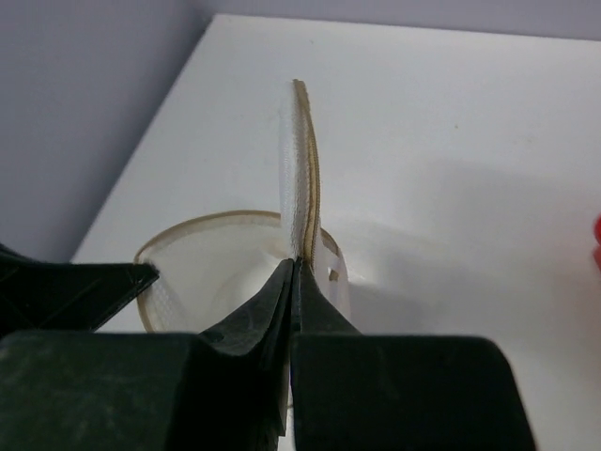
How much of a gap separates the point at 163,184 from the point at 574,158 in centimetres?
53.7

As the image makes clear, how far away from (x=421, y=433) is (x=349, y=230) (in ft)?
1.367

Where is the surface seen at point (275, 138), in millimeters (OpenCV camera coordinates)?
(-47, -121, 528)

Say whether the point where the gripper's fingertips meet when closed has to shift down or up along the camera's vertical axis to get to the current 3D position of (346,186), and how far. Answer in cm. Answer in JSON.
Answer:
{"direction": "up", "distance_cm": 6.5}

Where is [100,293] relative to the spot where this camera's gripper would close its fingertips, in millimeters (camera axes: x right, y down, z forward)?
(-141, 31, 108)

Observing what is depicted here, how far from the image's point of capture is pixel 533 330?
0.349 meters

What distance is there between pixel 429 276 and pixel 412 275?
0.018m

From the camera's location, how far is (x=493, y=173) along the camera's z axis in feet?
1.345

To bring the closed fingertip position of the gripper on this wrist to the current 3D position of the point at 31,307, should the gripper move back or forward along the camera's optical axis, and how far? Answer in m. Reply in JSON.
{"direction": "forward", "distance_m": 0.090}

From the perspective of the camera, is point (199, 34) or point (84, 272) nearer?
point (84, 272)

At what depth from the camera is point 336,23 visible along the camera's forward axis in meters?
0.563

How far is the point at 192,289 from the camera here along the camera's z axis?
1.014 ft

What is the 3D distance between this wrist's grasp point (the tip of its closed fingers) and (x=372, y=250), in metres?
0.288

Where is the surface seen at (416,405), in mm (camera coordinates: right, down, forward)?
(9, 15, 30)

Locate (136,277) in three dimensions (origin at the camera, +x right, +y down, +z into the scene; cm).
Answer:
(-12.5, 3.9, 26.8)

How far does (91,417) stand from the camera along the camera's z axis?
0.097 feet

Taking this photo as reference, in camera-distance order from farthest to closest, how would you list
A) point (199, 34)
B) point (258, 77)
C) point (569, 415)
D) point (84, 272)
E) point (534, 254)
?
point (199, 34)
point (258, 77)
point (534, 254)
point (569, 415)
point (84, 272)

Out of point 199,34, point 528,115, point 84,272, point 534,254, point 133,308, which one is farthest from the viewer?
point 199,34

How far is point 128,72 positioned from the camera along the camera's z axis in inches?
25.41

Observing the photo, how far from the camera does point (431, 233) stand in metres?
0.411

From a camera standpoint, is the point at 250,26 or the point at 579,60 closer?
the point at 579,60

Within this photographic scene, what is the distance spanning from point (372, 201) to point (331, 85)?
192mm

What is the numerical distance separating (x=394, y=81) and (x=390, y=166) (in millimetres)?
128

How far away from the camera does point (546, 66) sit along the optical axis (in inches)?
16.95

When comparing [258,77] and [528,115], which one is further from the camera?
[258,77]

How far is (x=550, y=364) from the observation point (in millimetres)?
336

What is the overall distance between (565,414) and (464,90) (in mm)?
360
